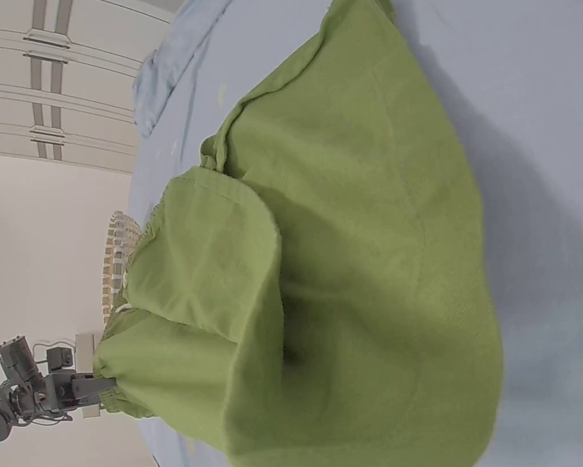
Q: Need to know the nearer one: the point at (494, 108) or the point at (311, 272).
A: the point at (494, 108)
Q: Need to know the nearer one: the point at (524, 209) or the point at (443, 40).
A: the point at (524, 209)
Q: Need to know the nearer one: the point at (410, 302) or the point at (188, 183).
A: the point at (410, 302)
